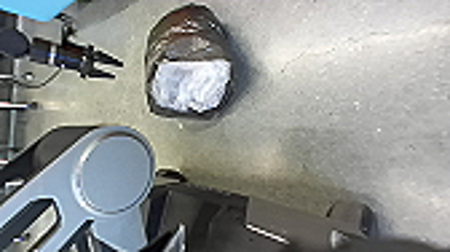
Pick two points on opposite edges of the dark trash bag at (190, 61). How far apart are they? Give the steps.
Real size ≈ 22.9 cm
Endpoints: (145, 61), (231, 61)
Size in the image = 231 − 145 = 86 px
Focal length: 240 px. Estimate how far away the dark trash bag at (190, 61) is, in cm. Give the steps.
Distance from the camera = focal length × real size ÷ size in the image = 240 × 22.9 ÷ 86 = 63.9 cm
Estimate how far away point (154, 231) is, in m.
0.57
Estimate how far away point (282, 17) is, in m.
0.67
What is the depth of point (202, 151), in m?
0.82
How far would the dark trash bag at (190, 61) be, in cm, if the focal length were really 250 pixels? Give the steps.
Distance from the camera = focal length × real size ÷ size in the image = 250 × 22.9 ÷ 86 = 66.6 cm
